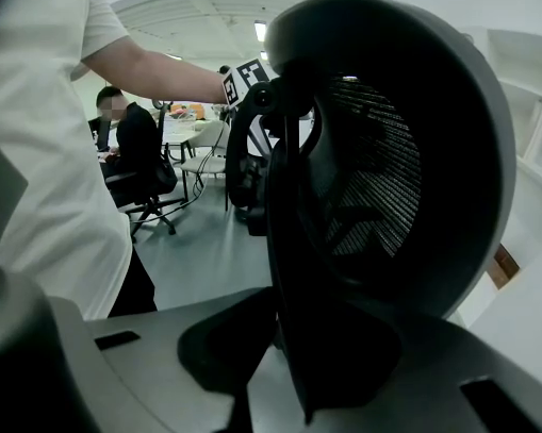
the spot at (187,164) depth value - 143 cm
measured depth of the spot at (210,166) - 144 cm
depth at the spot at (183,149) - 144 cm
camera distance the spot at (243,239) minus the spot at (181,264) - 23 cm
